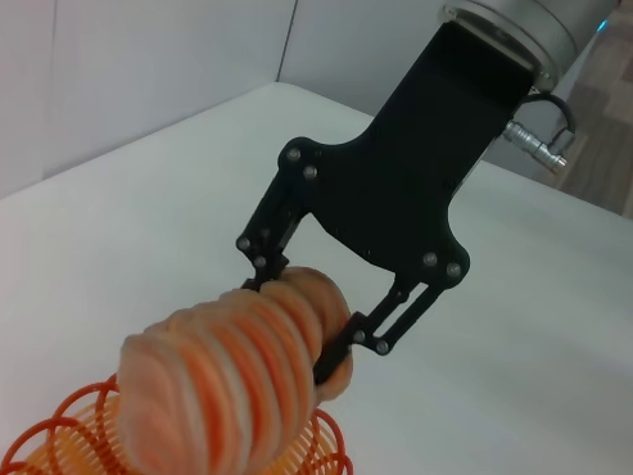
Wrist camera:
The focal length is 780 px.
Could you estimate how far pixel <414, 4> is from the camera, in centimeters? 83.6
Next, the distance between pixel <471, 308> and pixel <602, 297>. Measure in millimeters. 134
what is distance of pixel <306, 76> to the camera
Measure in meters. 0.898
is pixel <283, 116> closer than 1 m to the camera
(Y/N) Y
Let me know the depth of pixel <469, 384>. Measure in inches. 19.4
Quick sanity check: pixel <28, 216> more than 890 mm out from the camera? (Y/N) N
